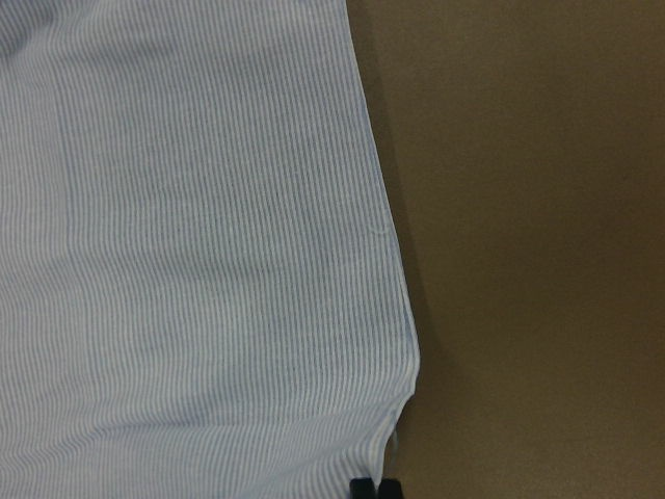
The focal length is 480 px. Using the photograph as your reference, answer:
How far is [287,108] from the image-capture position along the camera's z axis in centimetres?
22.0

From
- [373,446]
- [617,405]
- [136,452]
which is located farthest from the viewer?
[136,452]

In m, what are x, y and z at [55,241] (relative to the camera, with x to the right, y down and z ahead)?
(-0.135, -0.003, 0.233)

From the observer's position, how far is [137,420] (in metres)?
0.230

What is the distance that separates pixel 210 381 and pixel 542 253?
162mm

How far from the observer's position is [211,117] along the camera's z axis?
0.224m

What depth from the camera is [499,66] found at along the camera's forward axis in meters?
0.212

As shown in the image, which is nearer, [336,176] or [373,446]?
[373,446]

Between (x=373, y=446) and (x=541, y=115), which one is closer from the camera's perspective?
(x=373, y=446)

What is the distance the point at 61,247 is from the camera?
0.233 metres

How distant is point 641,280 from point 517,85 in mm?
100

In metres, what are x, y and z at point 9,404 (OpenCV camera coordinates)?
(-0.161, 0.078, 0.238)

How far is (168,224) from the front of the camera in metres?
0.227

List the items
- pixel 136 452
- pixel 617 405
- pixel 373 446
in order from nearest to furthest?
pixel 373 446 → pixel 617 405 → pixel 136 452

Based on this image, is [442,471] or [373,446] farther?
[442,471]

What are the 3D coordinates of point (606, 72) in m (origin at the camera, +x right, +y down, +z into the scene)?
(0.118, -0.076, 0.207)

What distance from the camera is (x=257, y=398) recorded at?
22.3cm

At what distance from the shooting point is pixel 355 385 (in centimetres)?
21.8

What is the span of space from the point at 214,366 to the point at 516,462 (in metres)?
0.143

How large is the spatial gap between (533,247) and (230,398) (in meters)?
0.154

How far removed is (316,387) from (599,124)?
17.0 cm

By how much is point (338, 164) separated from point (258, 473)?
0.142m

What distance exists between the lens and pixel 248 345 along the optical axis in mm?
224
